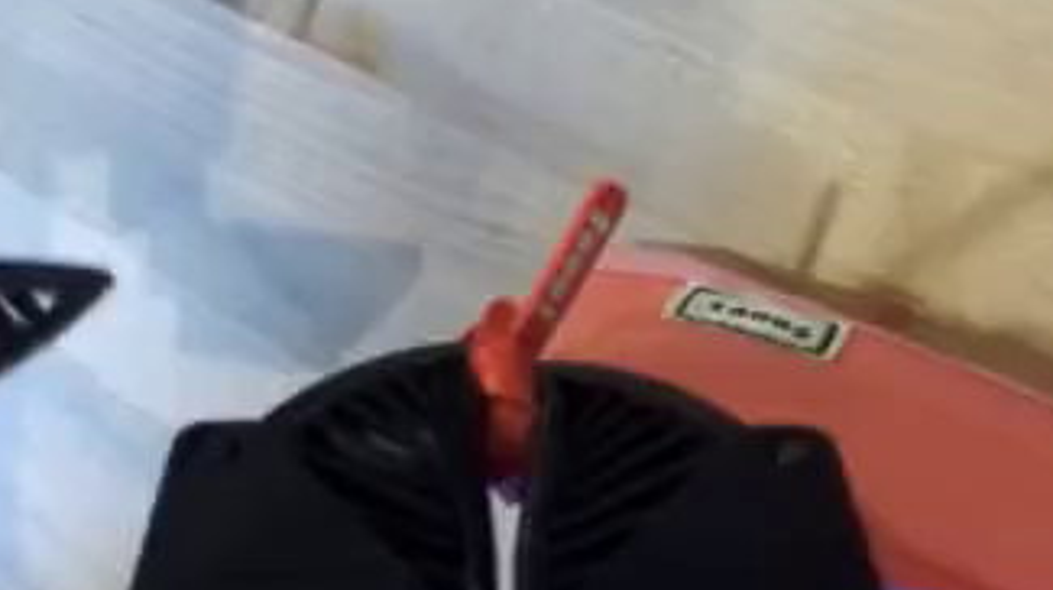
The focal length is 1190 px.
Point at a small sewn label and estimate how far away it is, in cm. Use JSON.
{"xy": [707, 303], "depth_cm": 25.5}
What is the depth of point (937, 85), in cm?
28.8
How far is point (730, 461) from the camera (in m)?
0.141
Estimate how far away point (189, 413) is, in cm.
39.7
